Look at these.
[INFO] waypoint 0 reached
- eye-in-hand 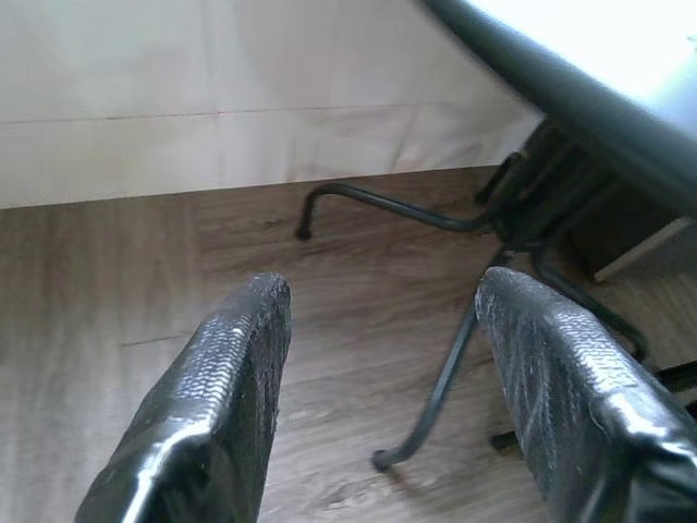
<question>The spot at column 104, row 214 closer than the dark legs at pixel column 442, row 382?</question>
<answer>Nope.</answer>
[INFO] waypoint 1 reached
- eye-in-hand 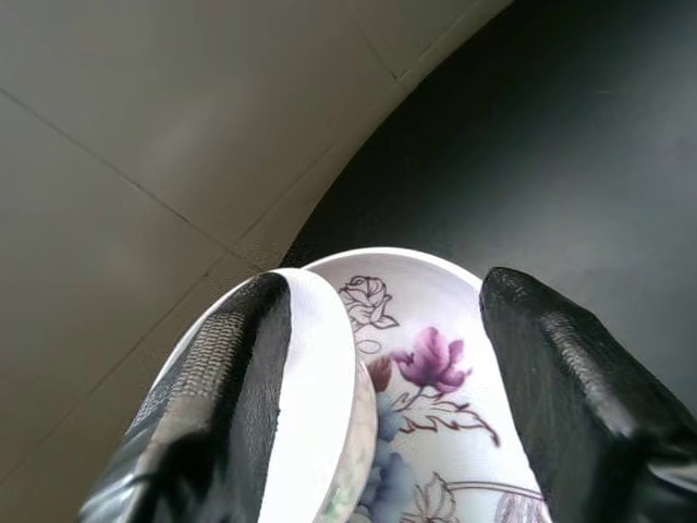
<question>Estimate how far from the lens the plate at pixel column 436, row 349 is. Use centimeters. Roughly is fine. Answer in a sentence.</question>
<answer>From where the picture was taken, the plate at pixel column 436, row 349 is about 19 centimeters away.</answer>
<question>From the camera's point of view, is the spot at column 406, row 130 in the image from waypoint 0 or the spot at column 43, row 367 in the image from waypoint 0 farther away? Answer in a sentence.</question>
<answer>Of the spot at column 43, row 367 in the image from waypoint 0 and the spot at column 406, row 130 in the image from waypoint 0, the camera is farther from the spot at column 406, row 130 in the image from waypoint 0.</answer>
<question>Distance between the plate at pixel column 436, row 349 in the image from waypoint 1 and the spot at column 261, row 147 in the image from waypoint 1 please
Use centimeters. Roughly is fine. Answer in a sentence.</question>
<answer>The segment joining the plate at pixel column 436, row 349 in the image from waypoint 1 and the spot at column 261, row 147 in the image from waypoint 1 has a length of 22 centimeters.</answer>
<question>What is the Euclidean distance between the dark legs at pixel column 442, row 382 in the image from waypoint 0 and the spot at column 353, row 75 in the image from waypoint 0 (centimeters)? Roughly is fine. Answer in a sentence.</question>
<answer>The direct distance between the dark legs at pixel column 442, row 382 in the image from waypoint 0 and the spot at column 353, row 75 in the image from waypoint 0 works out to 52 centimeters.</answer>
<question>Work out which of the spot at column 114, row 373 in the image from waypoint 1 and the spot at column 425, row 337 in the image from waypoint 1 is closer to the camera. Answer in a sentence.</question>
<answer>Between the spot at column 425, row 337 in the image from waypoint 1 and the spot at column 114, row 373 in the image from waypoint 1, the nearer to the camera turns out to be the spot at column 425, row 337 in the image from waypoint 1.</answer>
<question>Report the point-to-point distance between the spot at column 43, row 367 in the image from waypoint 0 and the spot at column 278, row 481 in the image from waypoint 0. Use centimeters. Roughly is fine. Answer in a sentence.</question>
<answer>The 3D distance between the spot at column 43, row 367 in the image from waypoint 0 and the spot at column 278, row 481 in the image from waypoint 0 comes to 40 centimeters.</answer>
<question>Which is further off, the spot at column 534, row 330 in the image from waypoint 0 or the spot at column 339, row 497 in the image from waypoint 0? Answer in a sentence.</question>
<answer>From the camera's viewpoint, the farther of the spot at column 534, row 330 in the image from waypoint 0 and the spot at column 339, row 497 in the image from waypoint 0 is the spot at column 339, row 497 in the image from waypoint 0.</answer>
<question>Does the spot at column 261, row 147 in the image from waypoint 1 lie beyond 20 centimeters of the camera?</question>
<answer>Yep.</answer>
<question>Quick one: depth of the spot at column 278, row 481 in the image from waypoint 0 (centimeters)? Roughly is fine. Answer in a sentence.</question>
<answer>The z-distance from the camera to the spot at column 278, row 481 in the image from waypoint 0 is 67 centimeters.</answer>
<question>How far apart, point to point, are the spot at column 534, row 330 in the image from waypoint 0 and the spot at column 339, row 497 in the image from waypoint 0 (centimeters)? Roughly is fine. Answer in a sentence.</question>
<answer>Taking depth into account, the spot at column 534, row 330 in the image from waypoint 0 and the spot at column 339, row 497 in the image from waypoint 0 are 70 centimeters apart.</answer>
